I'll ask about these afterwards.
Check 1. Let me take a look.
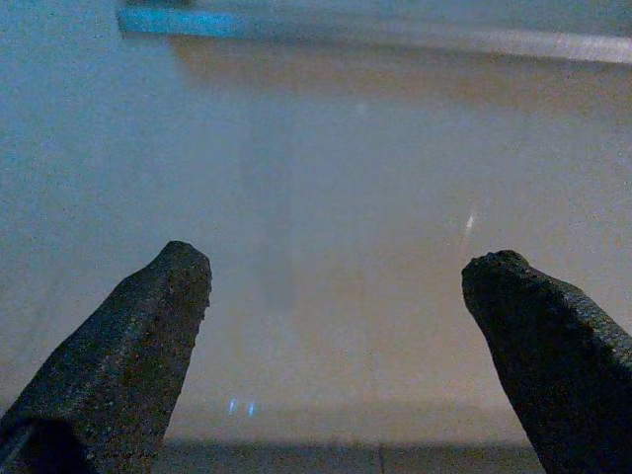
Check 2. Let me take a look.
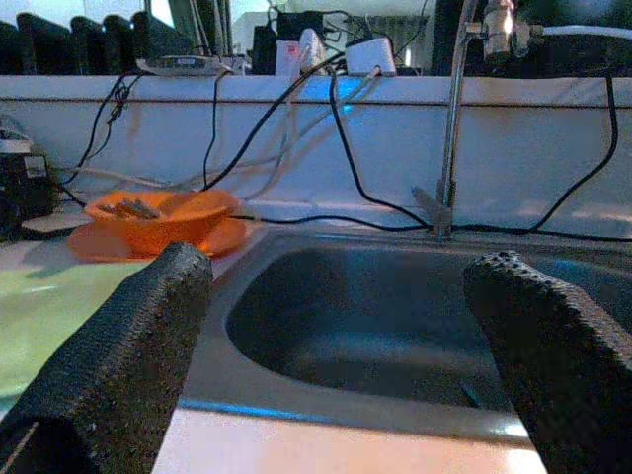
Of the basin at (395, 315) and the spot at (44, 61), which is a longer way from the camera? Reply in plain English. Out of the basin at (395, 315) and the spot at (44, 61), the one further from the camera is the spot at (44, 61).
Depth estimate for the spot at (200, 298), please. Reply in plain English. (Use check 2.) The z-distance from the camera to the spot at (200, 298) is 9.4 cm.
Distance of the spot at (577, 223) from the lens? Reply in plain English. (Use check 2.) The depth of the spot at (577, 223) is 63.8 cm.
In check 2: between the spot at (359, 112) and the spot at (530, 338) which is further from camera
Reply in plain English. In terms of distance to the camera, between the spot at (359, 112) and the spot at (530, 338) the larger belongs to the spot at (359, 112).
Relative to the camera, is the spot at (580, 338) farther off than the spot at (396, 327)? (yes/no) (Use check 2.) No.
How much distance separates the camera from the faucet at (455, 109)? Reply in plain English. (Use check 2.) The range from the camera to the faucet at (455, 109) is 56.6 cm.
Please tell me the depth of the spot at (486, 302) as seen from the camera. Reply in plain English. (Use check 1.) The spot at (486, 302) is at a depth of 9.5 cm.
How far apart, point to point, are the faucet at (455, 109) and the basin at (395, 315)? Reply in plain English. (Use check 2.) Straight-line distance, the faucet at (455, 109) to the basin at (395, 315): 31.3 cm.
